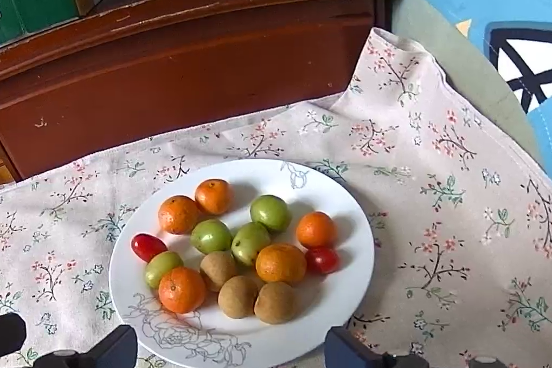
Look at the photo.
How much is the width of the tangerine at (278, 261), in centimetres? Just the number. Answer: 3.5
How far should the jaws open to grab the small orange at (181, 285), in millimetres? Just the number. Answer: 33
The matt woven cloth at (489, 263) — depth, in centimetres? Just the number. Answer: 26.9
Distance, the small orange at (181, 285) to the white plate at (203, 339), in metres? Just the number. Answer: 0.039
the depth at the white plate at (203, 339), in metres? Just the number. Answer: 0.267
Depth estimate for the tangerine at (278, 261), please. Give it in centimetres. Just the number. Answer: 27.1
